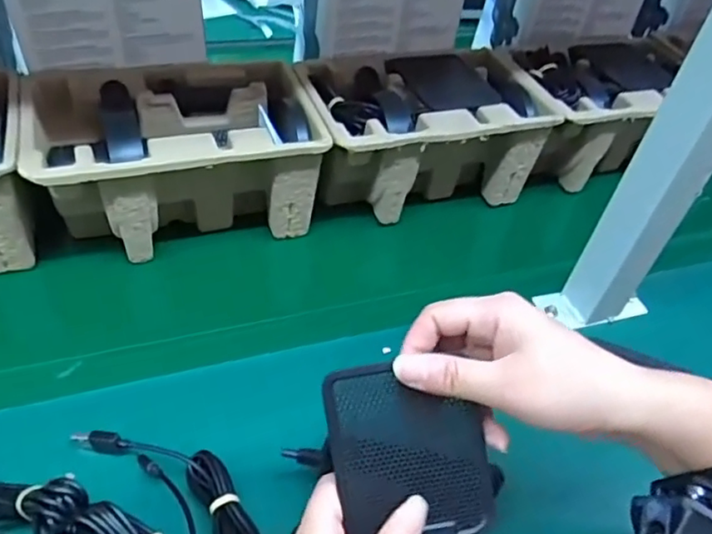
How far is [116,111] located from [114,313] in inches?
7.27

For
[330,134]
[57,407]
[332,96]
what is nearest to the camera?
[57,407]

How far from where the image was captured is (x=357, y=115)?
0.526 m

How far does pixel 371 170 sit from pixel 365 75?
106 millimetres

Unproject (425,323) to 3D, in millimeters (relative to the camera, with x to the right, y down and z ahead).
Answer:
(37, 30, 315)

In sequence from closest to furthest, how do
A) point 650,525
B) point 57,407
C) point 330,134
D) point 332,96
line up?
point 650,525 → point 57,407 → point 330,134 → point 332,96

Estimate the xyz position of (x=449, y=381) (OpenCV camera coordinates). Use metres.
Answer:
(0.046, 0.057, 0.295)

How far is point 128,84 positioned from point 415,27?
0.919 feet

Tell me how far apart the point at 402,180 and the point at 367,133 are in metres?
0.058

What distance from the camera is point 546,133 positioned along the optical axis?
1.846ft

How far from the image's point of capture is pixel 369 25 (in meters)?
0.577

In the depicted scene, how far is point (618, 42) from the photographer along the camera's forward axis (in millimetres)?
699

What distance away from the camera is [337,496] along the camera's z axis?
0.308 meters

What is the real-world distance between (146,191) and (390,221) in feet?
0.742

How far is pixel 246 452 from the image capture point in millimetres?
476

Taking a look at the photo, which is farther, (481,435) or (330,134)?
(330,134)

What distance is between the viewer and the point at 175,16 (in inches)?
20.21

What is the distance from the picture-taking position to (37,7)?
18.52 inches

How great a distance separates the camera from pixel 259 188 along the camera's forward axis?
52.4 centimetres

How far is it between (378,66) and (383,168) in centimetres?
13.4

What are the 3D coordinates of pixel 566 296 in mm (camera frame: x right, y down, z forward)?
(183, 26, 517)

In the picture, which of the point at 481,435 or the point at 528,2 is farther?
the point at 528,2
